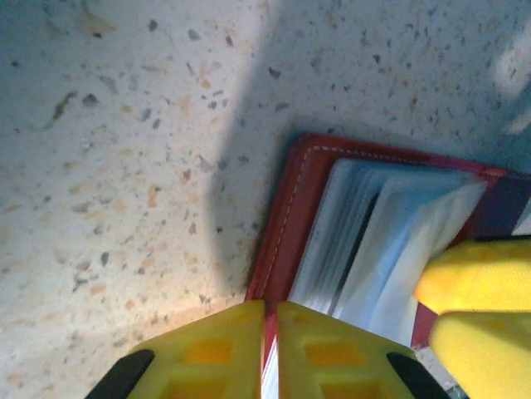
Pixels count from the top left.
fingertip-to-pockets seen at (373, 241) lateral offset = 3.1 centimeters right
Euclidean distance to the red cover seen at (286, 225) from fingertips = 2.9 centimeters
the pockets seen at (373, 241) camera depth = 9.7 centimeters
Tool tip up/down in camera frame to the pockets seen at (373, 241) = up
